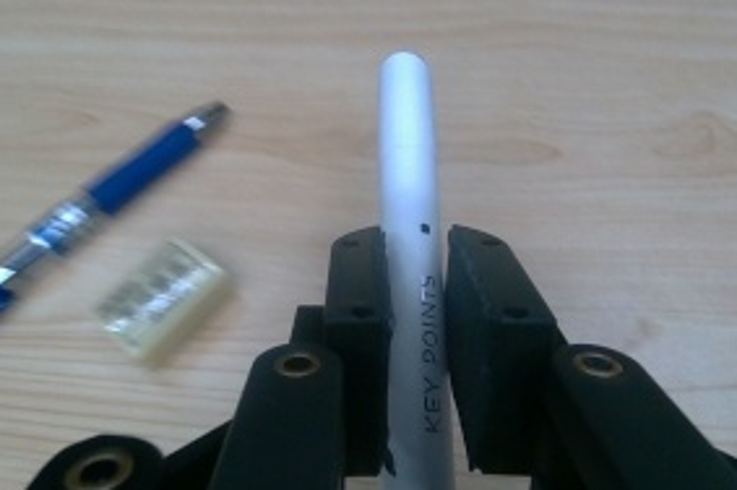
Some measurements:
[request] The small pale eraser — how wide is it in reality?
(A) 4.6 cm
(B) 3.2 cm
[reply] B
[request] What depth does the camera see the slim white pencil at?
(A) 8.5 cm
(B) 4.3 cm
(C) 16.7 cm
(D) 2.2 cm
[reply] A
